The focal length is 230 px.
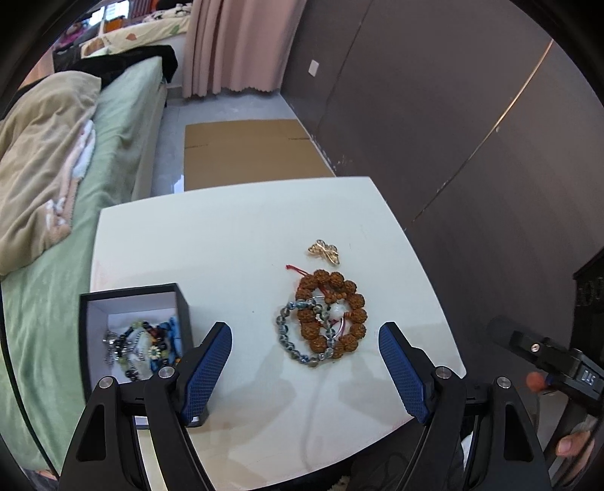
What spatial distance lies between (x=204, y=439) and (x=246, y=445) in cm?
4.0

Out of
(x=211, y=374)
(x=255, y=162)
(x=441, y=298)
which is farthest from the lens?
(x=255, y=162)

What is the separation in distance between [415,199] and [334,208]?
49.0 centimetres

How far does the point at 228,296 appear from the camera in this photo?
233 millimetres

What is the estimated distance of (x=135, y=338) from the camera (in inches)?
6.97

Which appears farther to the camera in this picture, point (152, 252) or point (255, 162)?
point (255, 162)

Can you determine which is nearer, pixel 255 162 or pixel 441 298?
pixel 441 298

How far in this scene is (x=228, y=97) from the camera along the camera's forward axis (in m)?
1.244

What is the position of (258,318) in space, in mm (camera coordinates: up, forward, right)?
(-57, 230, -47)

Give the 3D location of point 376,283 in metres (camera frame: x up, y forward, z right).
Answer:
(-0.027, 0.284, 0.091)

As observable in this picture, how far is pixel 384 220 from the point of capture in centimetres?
34.1

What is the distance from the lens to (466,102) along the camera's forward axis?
39.7 centimetres

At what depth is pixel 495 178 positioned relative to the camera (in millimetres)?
405

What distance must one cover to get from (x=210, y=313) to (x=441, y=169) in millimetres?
681

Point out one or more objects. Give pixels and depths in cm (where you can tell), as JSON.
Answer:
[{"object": "black box", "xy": [132, 332], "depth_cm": 17.8}, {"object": "white table", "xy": [234, 234], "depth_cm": 26.8}, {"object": "brown bead bracelet", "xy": [332, 314]}]

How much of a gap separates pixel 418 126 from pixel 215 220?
675 mm

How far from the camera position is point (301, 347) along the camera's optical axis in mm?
227

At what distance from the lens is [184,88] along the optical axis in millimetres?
1010
